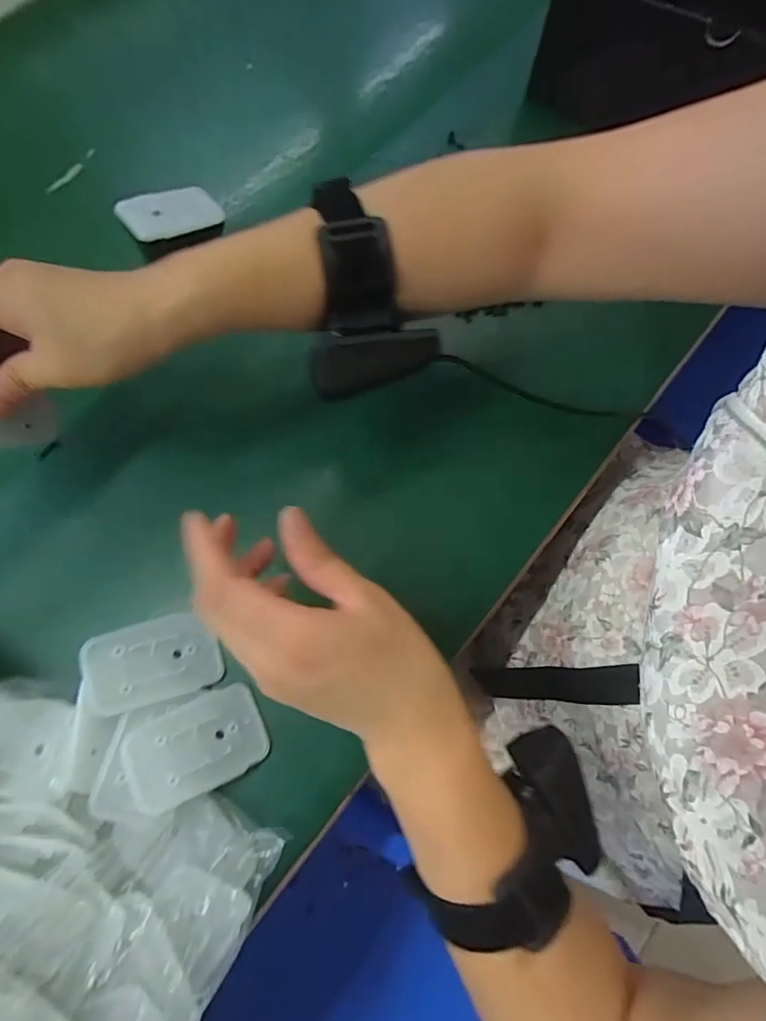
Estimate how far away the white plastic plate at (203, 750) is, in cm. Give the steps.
Endpoints: (125, 782), (261, 716)
True size ≈ 8.1 cm
Size in pixels = √((261 − 125)² + (782 − 716)²) = 151 px
Focal length ≈ 500 px
Depth = focal length × true size / size in pixels = 500 × 8.1 / 151 = 26.8 cm
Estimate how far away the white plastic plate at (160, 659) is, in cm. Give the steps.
Endpoints: (78, 692), (221, 650)
True size ≈ 8.4 cm
Size in pixels = √((221 − 78)² + (692 − 650)²) = 149 px
Depth = focal length × true size / size in pixels = 500 × 8.4 / 149 = 28.2 cm
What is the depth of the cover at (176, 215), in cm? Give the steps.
Endpoints: (121, 222), (219, 205)
True size ≈ 7.4 cm
Size in pixels = √((219 − 121)² + (222 − 205)²) = 99 px
Depth = focal length × true size / size in pixels = 500 × 7.4 / 99 = 37.4 cm
